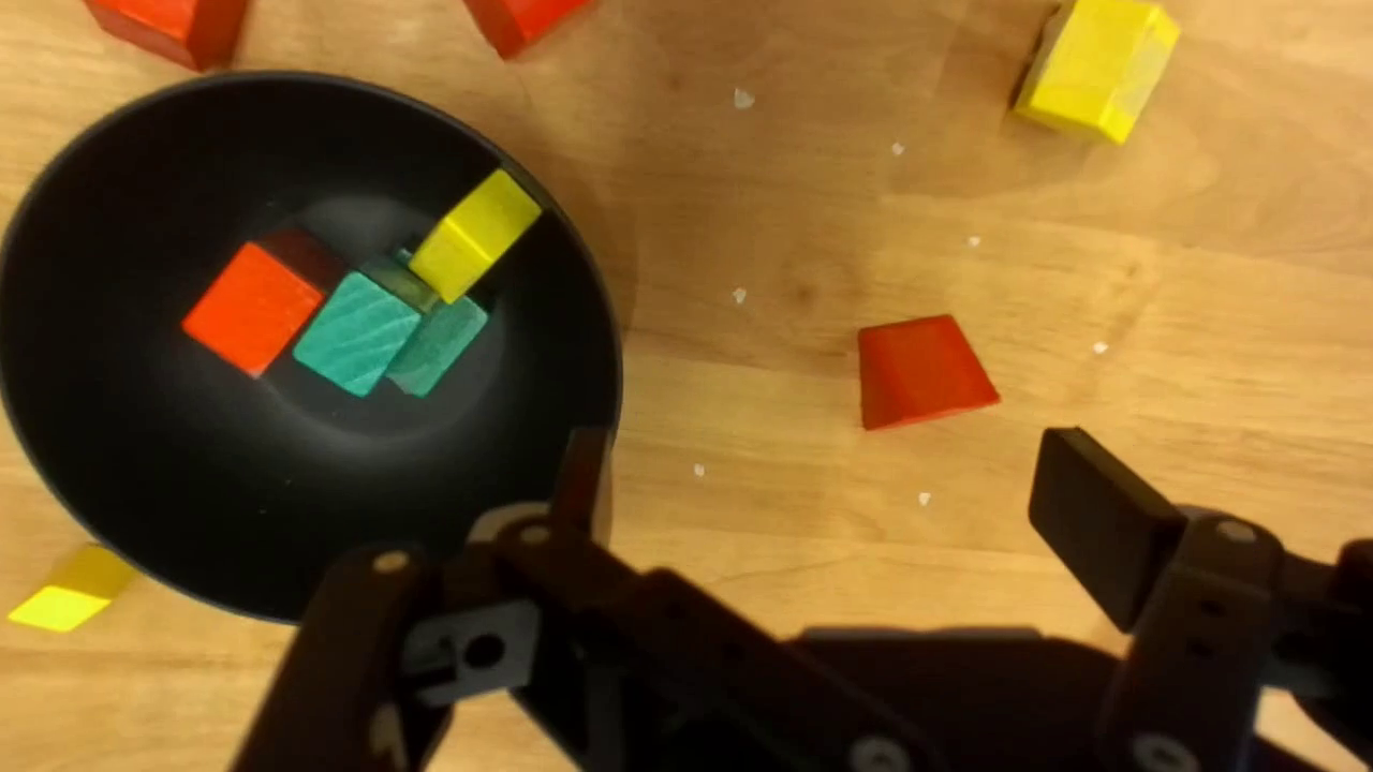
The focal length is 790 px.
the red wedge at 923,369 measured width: 5 centimeters
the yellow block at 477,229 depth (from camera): 23 centimeters
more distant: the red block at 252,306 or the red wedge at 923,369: The red wedge
